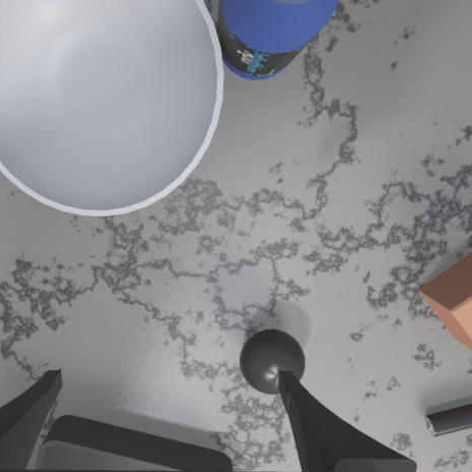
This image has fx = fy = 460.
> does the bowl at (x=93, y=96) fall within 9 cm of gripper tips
no
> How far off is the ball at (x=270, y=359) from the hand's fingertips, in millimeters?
105 mm
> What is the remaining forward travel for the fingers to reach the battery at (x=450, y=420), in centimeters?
10.3 cm
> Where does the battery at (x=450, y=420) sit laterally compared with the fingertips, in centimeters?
right 17.4 cm
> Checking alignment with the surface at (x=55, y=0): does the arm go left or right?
left
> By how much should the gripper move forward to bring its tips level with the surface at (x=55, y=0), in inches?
4.6 in
